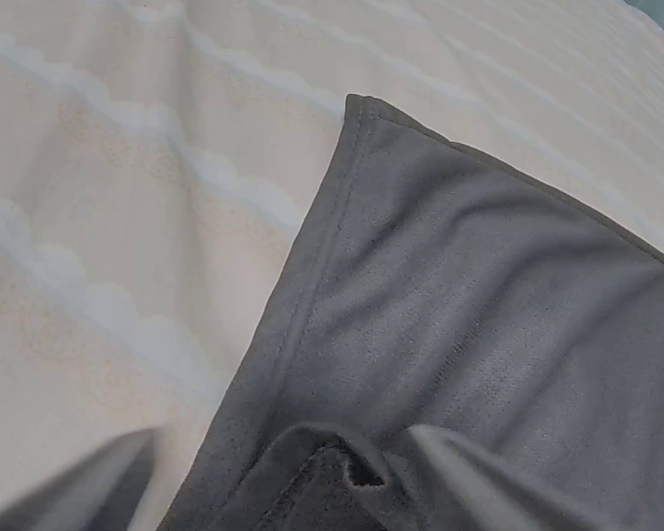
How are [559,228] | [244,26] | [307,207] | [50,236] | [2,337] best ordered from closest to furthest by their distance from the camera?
[2,337] → [50,236] → [307,207] → [559,228] → [244,26]

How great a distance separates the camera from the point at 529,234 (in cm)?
18.8

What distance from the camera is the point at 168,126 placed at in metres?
0.16

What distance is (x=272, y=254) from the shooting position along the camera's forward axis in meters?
0.15

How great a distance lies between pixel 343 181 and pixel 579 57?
402 millimetres

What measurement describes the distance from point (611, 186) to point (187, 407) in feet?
1.01

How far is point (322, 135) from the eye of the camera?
18.9 centimetres

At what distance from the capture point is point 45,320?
11.1 centimetres

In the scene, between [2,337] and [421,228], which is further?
[421,228]

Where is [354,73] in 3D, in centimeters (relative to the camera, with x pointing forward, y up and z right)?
(22.3, 11.6, 1.6)

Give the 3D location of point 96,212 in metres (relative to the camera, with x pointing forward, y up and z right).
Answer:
(0.134, 0.020, -0.090)

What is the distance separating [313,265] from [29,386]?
10.8 cm

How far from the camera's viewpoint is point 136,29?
7.43 inches

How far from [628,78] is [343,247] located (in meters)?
0.51

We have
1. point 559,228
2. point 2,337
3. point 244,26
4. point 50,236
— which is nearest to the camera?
point 2,337

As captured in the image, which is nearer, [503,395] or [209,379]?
[209,379]

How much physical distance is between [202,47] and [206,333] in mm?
167

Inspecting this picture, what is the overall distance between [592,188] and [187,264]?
0.861ft

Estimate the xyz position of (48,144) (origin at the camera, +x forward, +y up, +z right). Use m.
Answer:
(0.140, 0.053, -0.123)

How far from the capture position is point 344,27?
24.9cm

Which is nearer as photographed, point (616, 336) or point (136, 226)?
point (136, 226)

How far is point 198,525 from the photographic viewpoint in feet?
0.32

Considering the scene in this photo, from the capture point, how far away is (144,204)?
14.1 centimetres
